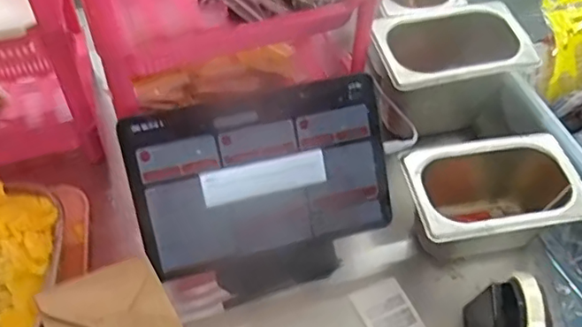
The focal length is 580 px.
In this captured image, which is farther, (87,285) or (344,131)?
(344,131)

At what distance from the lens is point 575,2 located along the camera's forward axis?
0.75 m

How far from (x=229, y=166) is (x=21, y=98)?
34.7 centimetres

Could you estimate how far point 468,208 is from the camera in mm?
683

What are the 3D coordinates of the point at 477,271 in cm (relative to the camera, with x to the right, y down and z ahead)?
(20.1, 11.7, 62.8)

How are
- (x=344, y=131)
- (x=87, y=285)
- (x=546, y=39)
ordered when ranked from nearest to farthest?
(x=87, y=285) → (x=344, y=131) → (x=546, y=39)

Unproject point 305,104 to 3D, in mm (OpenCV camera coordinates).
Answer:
(14, -57, 568)

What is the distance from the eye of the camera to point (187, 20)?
64.4cm

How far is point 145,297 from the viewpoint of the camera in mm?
528

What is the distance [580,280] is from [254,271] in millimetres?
349

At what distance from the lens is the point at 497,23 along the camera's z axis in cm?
66.9

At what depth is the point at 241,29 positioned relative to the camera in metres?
0.64

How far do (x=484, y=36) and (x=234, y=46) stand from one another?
0.961 feet

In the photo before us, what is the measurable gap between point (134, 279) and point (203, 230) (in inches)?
3.07

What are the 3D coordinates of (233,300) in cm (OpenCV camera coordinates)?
(-6.0, 14.4, 61.7)

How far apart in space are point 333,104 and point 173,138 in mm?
158

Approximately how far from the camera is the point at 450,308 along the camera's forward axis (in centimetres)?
60.5

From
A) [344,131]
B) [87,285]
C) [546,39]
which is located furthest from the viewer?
[546,39]

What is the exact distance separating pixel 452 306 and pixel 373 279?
8.5cm

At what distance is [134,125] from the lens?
531 mm

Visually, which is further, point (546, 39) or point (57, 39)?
point (546, 39)

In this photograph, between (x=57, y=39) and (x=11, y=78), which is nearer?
(x=57, y=39)

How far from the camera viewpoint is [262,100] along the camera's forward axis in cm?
55.9
